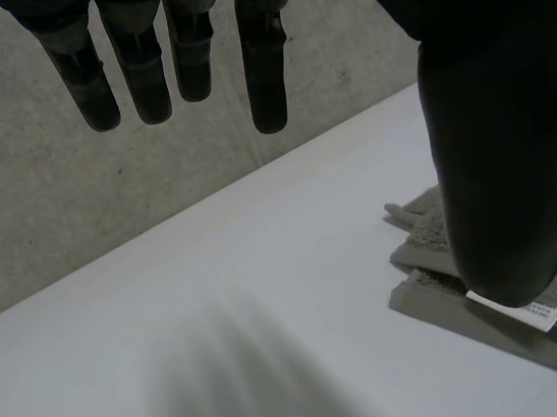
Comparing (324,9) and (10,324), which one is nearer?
(10,324)

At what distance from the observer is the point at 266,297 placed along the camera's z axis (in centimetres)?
36.7

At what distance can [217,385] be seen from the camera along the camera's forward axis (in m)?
0.293

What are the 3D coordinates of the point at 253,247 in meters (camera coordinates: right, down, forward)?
(-0.029, 0.045, 0.457)

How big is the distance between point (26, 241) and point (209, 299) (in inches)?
12.92

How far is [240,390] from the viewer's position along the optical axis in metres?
0.283

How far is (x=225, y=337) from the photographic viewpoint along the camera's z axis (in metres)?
0.338

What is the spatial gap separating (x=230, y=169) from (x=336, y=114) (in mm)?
225

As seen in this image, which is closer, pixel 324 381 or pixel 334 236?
pixel 324 381

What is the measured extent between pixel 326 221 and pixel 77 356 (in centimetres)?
29.6

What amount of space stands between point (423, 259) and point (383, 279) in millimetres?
38

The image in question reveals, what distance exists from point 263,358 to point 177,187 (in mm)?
392

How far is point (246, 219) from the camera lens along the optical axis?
529mm

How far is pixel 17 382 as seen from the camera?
386 millimetres

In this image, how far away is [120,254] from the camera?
57.5cm

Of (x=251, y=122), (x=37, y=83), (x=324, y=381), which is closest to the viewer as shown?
(x=324, y=381)

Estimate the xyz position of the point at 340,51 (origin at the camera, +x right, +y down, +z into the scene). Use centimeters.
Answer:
(11.0, -27.9, 71.9)

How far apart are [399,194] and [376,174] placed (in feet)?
0.231

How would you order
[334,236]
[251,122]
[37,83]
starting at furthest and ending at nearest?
[251,122]
[37,83]
[334,236]

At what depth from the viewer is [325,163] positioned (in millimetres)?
599

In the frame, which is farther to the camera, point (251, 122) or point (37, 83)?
point (251, 122)

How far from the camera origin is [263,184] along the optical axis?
61.3cm

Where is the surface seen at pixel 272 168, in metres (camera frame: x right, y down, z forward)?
(-0.010, -0.066, 0.664)
